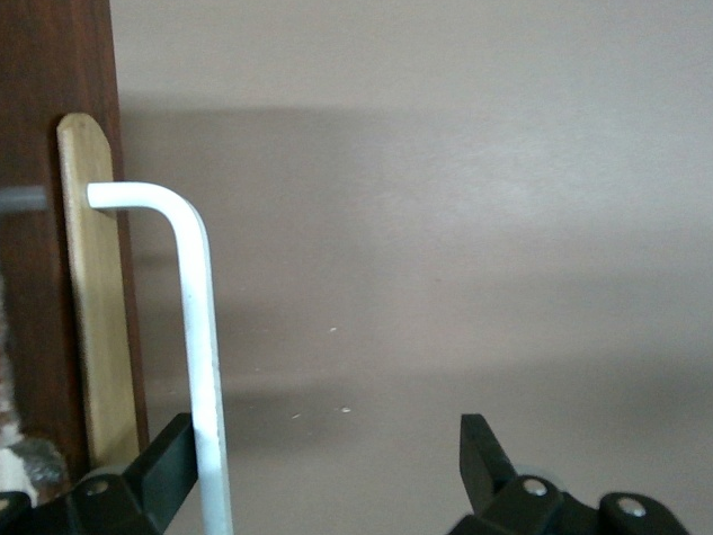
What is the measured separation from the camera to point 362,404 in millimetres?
286

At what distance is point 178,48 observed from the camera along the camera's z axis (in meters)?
0.267

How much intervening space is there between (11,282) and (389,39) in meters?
0.246

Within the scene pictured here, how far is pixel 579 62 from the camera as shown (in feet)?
0.944

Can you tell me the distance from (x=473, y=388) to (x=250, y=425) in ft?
0.489

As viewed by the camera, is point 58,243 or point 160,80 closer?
point 58,243

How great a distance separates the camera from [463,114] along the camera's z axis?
28.3 cm

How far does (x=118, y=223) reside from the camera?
15.3 centimetres

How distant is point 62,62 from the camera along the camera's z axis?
137 mm

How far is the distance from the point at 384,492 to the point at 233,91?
0.278 meters

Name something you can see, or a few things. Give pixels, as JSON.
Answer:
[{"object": "handle", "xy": [199, 322]}]

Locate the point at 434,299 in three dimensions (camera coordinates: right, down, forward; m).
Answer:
(0.051, 0.021, 0.287)

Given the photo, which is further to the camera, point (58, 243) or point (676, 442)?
point (676, 442)

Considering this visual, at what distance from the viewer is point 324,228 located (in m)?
0.279

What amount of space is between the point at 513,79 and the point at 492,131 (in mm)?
37

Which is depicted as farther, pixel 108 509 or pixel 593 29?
pixel 593 29

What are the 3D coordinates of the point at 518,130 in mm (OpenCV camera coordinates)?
(107, -91, 286)

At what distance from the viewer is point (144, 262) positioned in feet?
0.890
